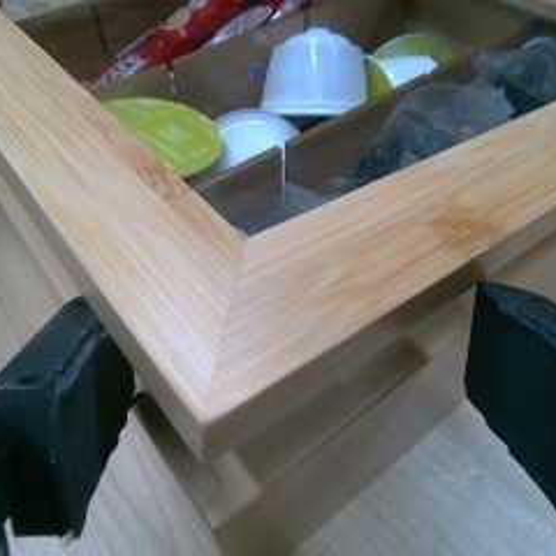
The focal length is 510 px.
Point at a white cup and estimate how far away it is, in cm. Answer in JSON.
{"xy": [316, 75], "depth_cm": 19.8}
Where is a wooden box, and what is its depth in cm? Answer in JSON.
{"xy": [288, 330], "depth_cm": 7.0}
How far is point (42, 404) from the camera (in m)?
0.063
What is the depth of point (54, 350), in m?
0.072
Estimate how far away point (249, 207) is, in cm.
16.1
